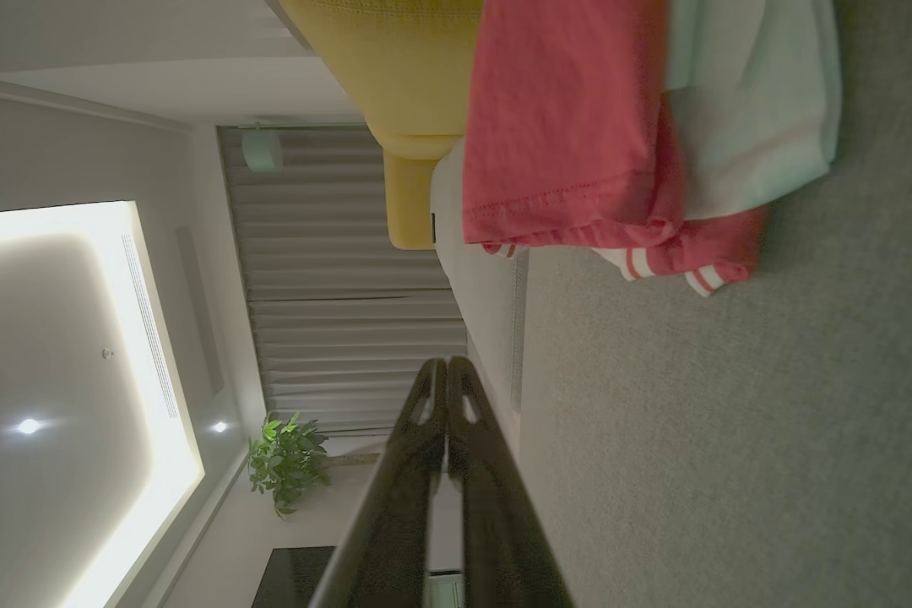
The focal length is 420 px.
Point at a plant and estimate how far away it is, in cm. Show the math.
Pixel: (286, 454)
Endpoints: (252, 468), (321, 464)
Span in the image = √((321 − 252)² + (468 − 464)²) = 69 px
True span ≈ 57.4 cm
Distance from the camera = focal length × true span / span in the image = 420 × 57.4 / 69 = 349.4 cm
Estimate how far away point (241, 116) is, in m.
3.045
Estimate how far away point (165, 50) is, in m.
1.578
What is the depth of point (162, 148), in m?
3.110
